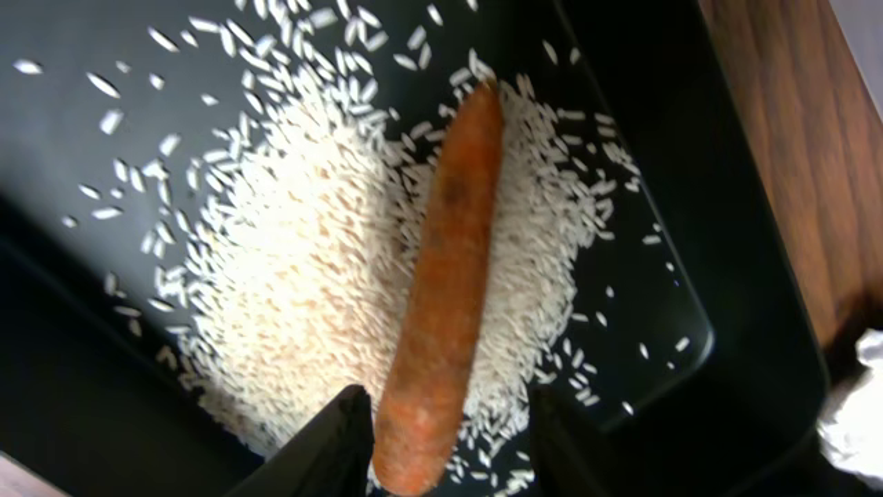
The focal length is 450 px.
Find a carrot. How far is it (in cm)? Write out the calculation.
Position in the image: (428, 381)
Endpoints: (414, 281), (483, 298)
Apparent size = √((483 − 414)² + (298 − 281)²) = 71 px
True size ≈ 2.1 cm
Depth = focal length × true size ÷ apparent size = 450 × 2.1 ÷ 71 = 13.3 cm
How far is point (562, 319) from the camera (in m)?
0.165
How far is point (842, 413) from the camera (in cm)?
18.7
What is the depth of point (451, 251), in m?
0.127
